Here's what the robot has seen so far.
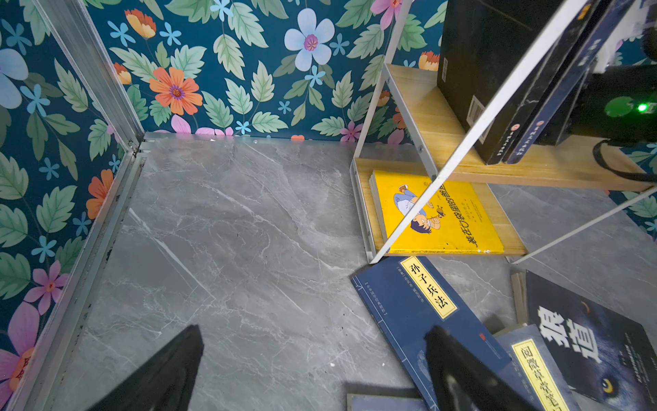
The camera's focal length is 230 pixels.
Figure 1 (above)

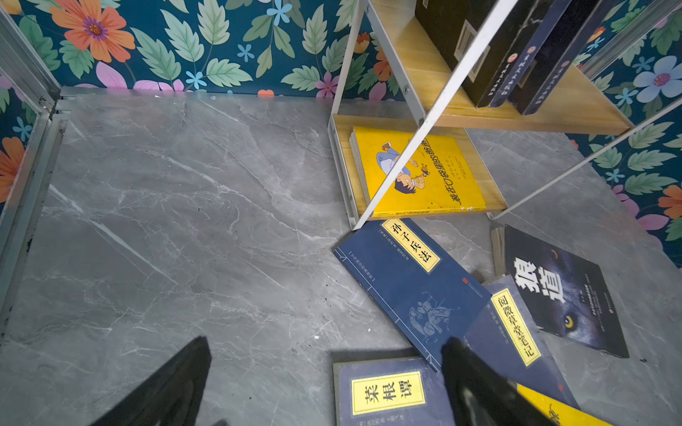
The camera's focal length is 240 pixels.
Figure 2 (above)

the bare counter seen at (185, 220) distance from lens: 0.318 m
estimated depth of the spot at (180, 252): 0.299 m
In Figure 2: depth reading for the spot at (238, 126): 0.416 m
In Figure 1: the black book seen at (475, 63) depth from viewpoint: 0.222 m
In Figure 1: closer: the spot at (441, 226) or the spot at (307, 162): the spot at (441, 226)
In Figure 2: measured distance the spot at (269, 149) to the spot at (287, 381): 0.316 m
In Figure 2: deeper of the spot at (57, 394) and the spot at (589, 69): the spot at (589, 69)
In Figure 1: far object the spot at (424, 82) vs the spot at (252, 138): the spot at (252, 138)
